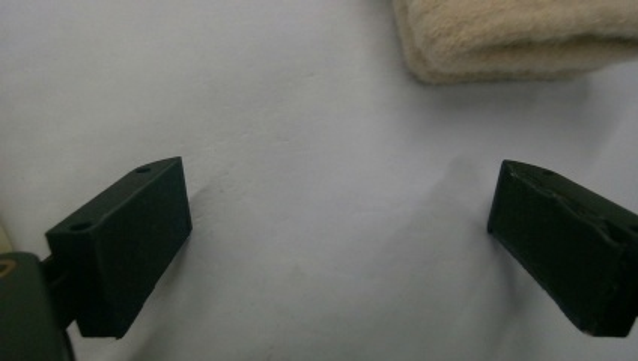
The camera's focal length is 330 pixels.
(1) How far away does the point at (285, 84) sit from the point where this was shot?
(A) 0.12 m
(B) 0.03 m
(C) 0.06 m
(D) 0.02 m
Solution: (A) 0.12 m
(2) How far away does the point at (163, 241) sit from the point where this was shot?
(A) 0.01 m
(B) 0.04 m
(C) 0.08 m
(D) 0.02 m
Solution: (C) 0.08 m
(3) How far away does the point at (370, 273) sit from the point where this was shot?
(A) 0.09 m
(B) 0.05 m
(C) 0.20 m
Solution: (A) 0.09 m
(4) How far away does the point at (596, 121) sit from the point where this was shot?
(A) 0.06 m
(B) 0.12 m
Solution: (B) 0.12 m
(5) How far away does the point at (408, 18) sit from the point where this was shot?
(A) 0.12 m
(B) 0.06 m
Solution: (A) 0.12 m
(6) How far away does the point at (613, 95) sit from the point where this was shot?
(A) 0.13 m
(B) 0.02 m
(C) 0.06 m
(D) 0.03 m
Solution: (A) 0.13 m
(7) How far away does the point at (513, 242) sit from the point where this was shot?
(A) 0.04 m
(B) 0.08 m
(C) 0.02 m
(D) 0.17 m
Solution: (B) 0.08 m
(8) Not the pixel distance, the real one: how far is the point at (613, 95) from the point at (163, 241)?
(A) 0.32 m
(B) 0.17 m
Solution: (B) 0.17 m
